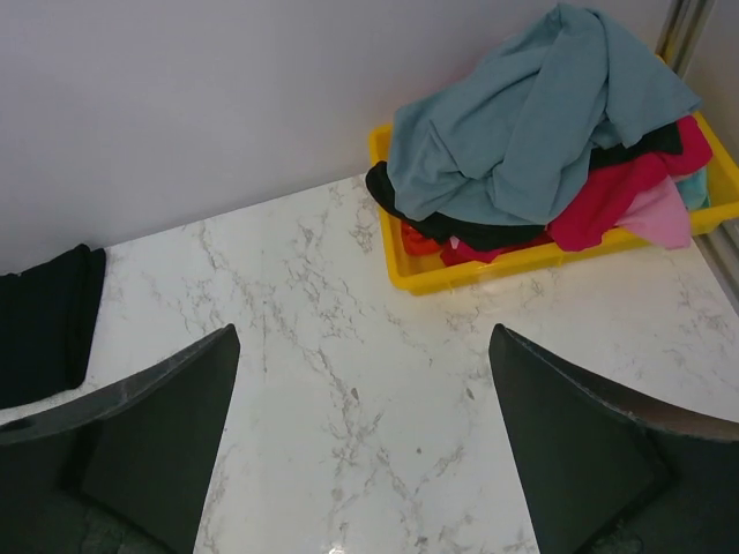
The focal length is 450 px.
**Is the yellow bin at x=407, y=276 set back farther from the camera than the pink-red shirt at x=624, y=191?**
Yes.

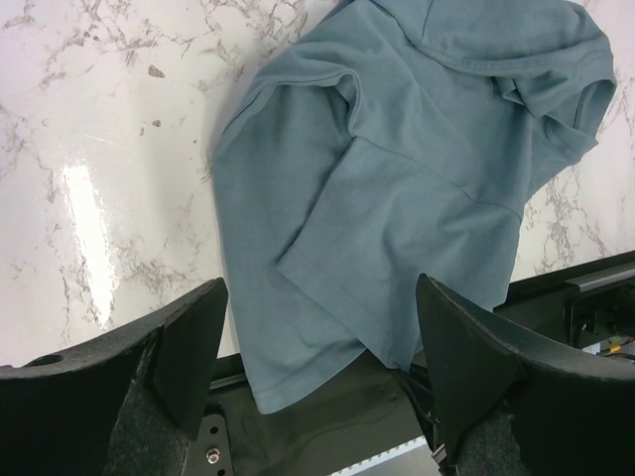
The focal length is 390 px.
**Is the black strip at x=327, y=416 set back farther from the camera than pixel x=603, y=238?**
No.

